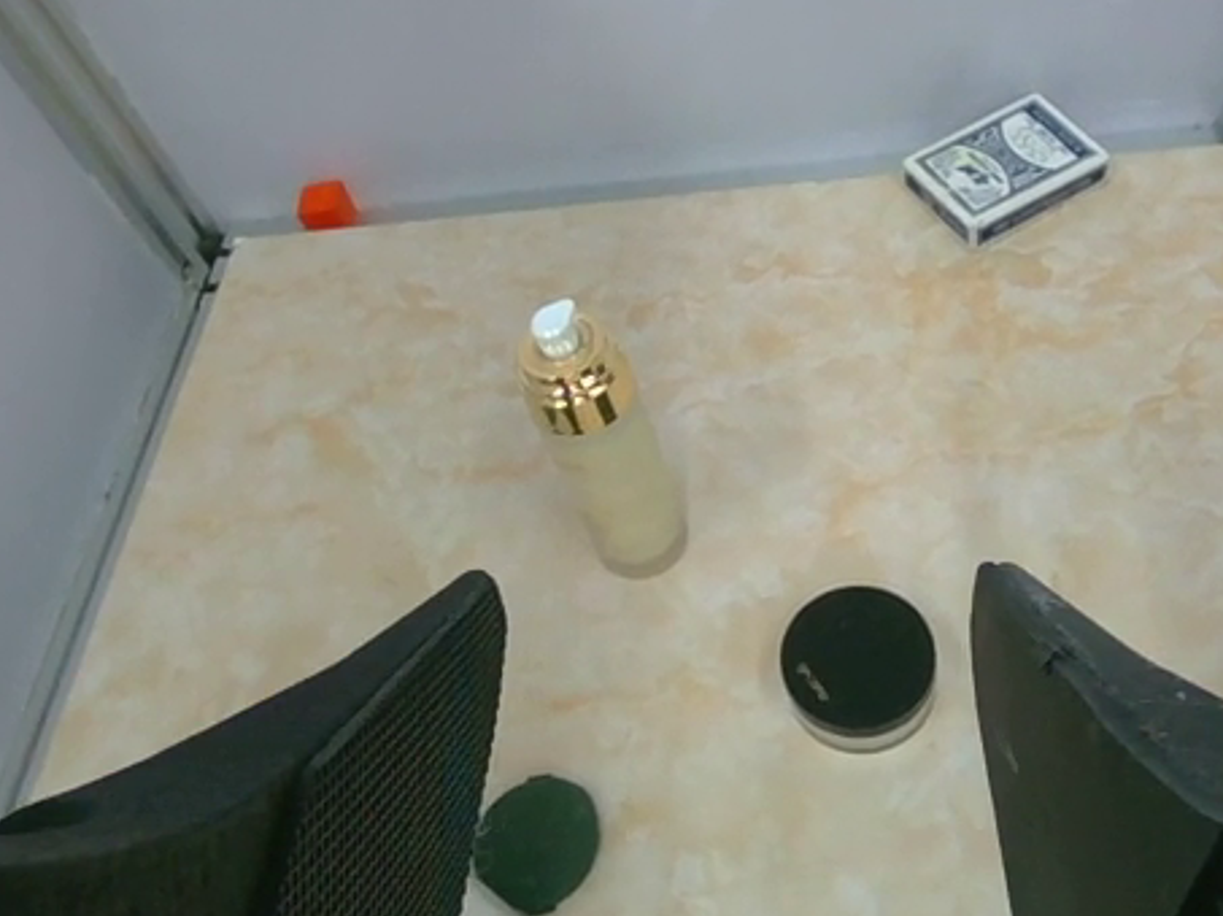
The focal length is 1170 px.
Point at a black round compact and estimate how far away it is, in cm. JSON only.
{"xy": [857, 641], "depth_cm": 47.0}
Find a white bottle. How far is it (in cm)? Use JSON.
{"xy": [579, 385], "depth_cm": 43.0}
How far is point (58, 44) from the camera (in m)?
0.621
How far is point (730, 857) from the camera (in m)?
0.454
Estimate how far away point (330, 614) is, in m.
0.546
